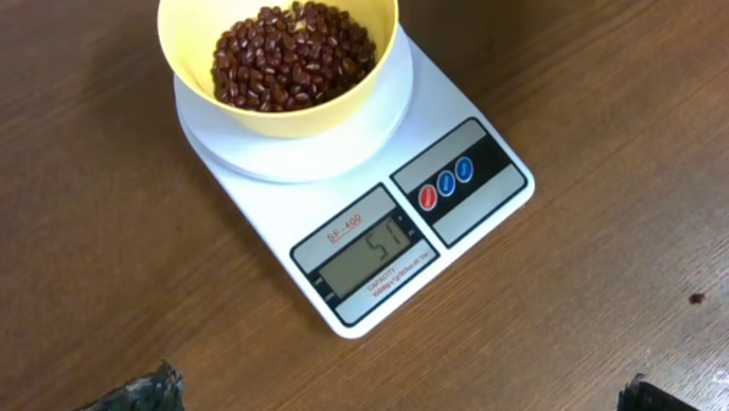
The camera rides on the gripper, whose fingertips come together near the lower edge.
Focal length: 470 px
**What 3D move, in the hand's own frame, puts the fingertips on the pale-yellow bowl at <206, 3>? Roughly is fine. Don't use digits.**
eleven centimetres left; eight centimetres up; twenty-two centimetres forward

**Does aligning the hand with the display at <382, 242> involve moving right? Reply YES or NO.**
NO

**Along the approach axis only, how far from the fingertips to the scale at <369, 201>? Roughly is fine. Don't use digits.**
eighteen centimetres

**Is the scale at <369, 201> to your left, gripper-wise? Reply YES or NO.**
YES

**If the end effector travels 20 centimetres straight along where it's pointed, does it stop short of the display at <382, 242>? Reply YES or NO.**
NO

